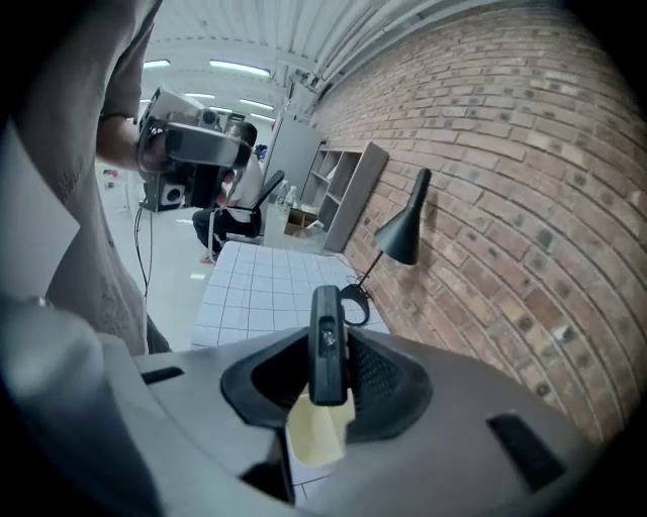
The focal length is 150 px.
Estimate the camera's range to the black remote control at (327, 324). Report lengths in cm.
8.4 cm

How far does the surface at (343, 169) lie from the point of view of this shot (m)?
0.888 m

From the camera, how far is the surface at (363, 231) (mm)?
787 mm

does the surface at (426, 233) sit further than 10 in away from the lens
yes

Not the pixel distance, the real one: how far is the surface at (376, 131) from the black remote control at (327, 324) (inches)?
43.7 in

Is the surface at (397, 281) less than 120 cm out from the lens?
yes

